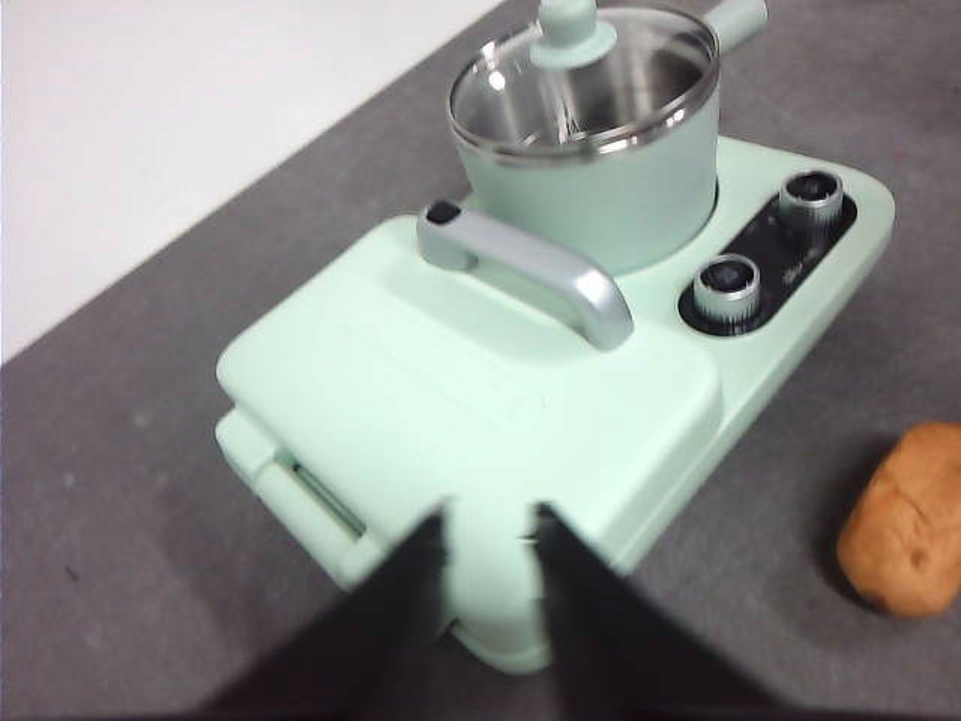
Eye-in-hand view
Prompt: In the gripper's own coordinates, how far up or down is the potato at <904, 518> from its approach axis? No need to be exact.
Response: Down by 9 cm

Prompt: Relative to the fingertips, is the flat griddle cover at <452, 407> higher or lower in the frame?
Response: Higher

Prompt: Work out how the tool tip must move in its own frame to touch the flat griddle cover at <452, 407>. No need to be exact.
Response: Left by 2 cm, down by 7 cm, forward by 20 cm

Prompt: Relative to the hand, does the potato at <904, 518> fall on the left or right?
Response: Right

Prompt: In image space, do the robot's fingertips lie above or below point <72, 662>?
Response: Above

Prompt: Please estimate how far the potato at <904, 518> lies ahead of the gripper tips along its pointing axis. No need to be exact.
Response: 14 cm

